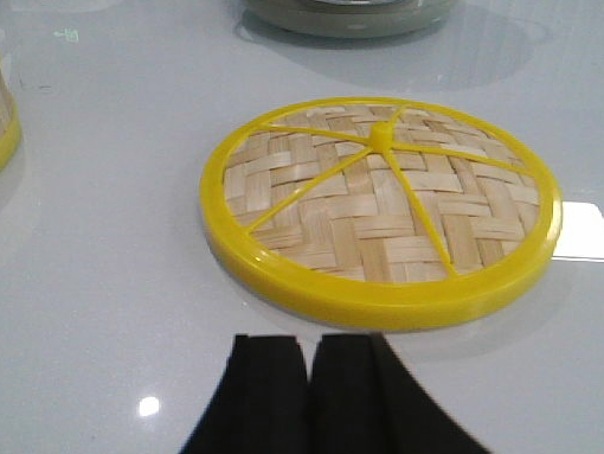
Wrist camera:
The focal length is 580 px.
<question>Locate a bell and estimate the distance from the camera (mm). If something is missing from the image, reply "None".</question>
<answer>None</answer>
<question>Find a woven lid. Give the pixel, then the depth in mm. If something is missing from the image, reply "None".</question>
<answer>(379, 206), 322mm</answer>
